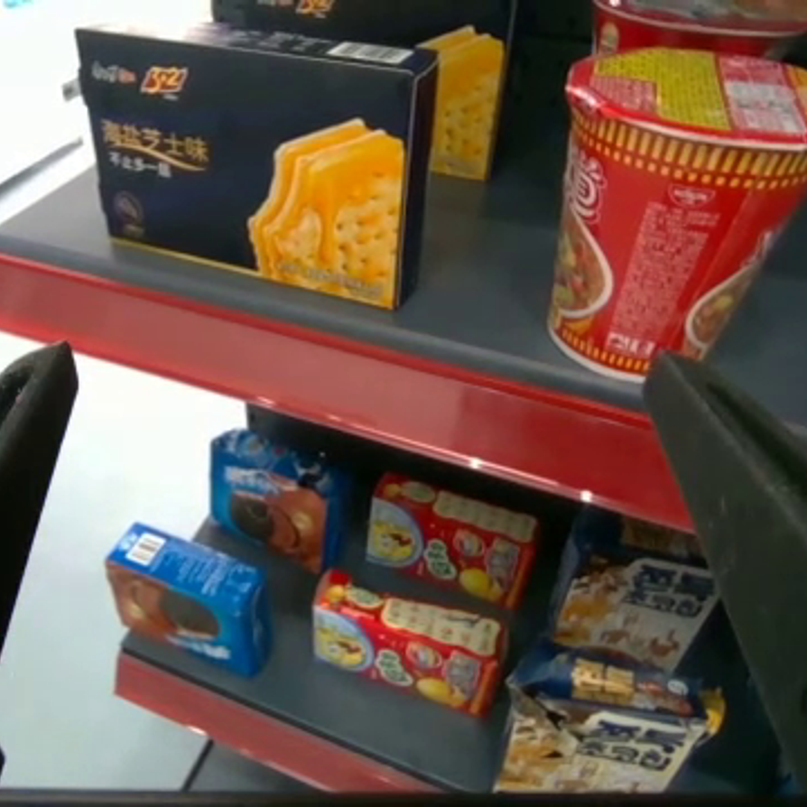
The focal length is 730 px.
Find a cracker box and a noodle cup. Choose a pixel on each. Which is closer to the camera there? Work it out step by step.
Cracker box: at (258, 158), depth ≈ 28.1 cm
Noodle cup: at (693, 202), depth ≈ 22.0 cm
Depths: 22.0 < 28.1
Closer: noodle cup
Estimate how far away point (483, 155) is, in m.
0.381
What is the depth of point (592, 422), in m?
0.270
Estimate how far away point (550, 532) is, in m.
0.619
